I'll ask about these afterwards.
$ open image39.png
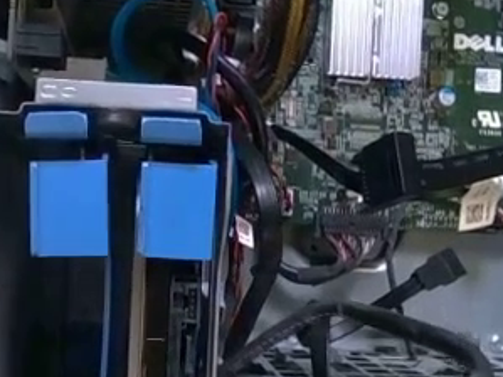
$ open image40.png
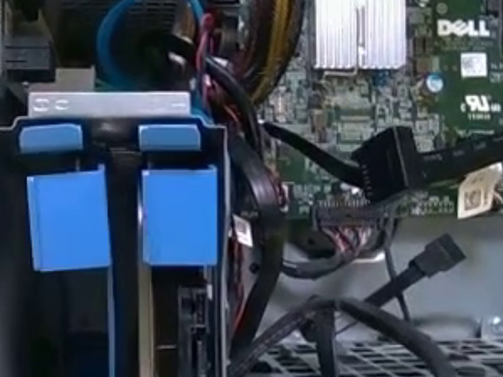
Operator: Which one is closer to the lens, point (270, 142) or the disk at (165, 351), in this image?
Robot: The disk at (165, 351)
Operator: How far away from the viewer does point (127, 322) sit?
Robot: 199 mm
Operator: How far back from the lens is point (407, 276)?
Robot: 308 mm
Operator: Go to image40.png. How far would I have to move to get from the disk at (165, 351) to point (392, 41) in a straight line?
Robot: 207 mm
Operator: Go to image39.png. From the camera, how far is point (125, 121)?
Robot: 183 mm
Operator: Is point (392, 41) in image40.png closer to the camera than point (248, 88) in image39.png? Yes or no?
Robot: No
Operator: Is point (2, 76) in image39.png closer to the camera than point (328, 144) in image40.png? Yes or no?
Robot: Yes
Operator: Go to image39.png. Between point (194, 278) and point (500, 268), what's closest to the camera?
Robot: Point (194, 278)
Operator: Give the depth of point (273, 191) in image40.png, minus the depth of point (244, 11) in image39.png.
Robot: -90 mm
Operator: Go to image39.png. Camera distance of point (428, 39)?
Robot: 340 mm
